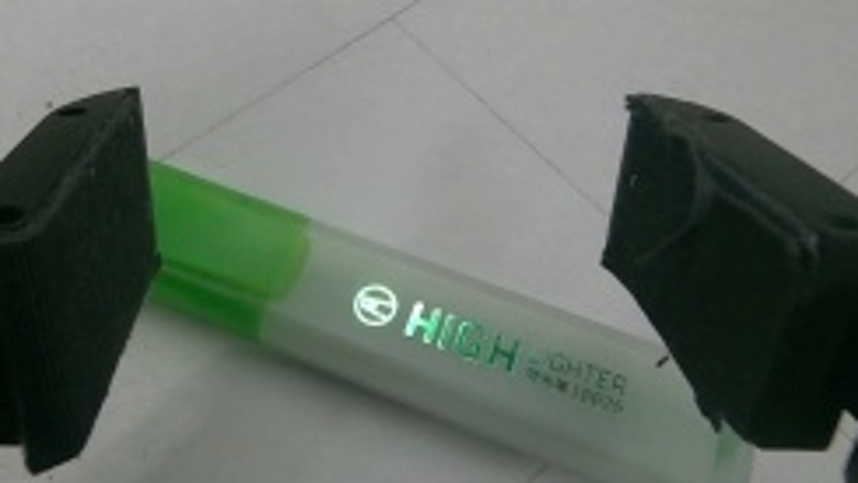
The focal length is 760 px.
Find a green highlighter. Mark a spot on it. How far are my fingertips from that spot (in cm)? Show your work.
Where the fingertips would meet: at (366, 184), depth: about 10.8 cm
Green highlighter: at (432, 337), depth: about 12.5 cm
Ahead = object depth - fingertip depth = 12.5 - 10.8 = 1.7 cm
Right of the fingertips: about 1.2 cm
Down from the fingertips: about 2.4 cm
Distance = sqrt(ahead^2 + right^2 + down^2) = sqrt(1.7^2 + 1.2^2 + 2.4^2) = 3.2 cm
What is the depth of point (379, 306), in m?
0.128
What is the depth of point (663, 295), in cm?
10.0
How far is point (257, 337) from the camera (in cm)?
13.3
